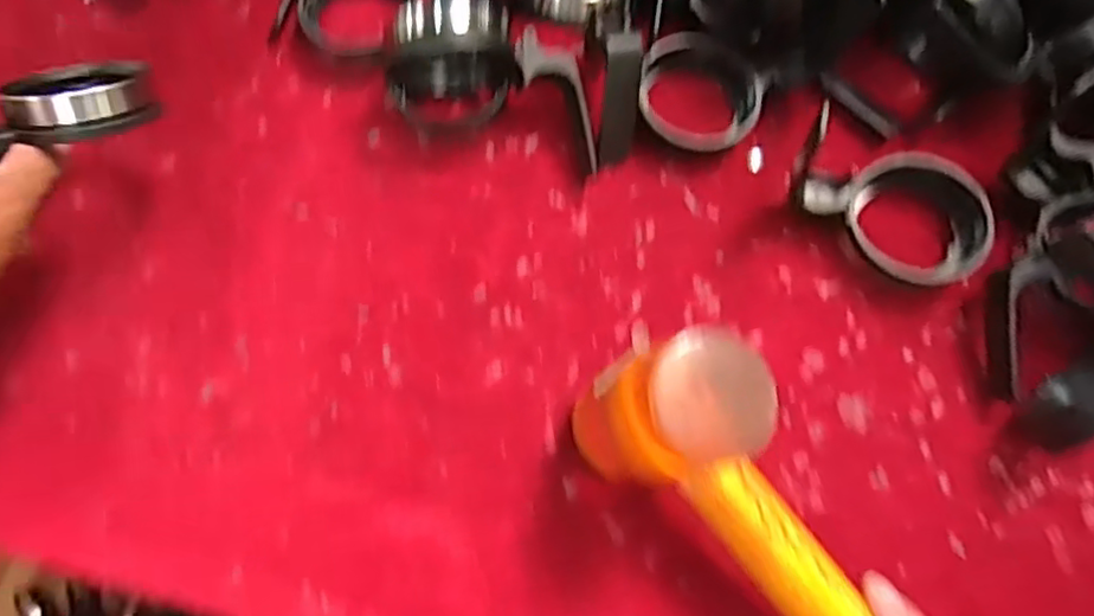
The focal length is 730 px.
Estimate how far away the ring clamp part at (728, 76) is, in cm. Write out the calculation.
Edge pixels: (638, 89), (767, 89)
True span ~ 7.5 cm
Span in pixels = 767 - 638 = 129 px
Distance from the camera = focal length * true span / span in pixels = 730 * 7.5 / 129 = 42.4 cm
